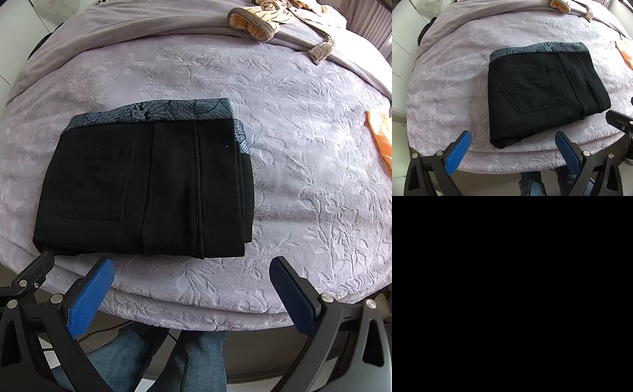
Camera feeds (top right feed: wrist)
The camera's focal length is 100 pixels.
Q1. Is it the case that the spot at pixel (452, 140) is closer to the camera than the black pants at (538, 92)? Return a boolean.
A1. false

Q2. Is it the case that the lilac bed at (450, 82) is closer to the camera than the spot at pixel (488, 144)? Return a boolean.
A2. false

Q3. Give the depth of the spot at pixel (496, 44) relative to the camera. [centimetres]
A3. 29.6 centimetres or so.

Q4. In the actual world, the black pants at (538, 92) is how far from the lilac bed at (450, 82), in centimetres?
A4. I get 27.1 centimetres.

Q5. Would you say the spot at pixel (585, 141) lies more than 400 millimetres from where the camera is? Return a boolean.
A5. false

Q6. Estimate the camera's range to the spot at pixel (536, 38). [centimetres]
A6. About 30.0 centimetres from the camera.

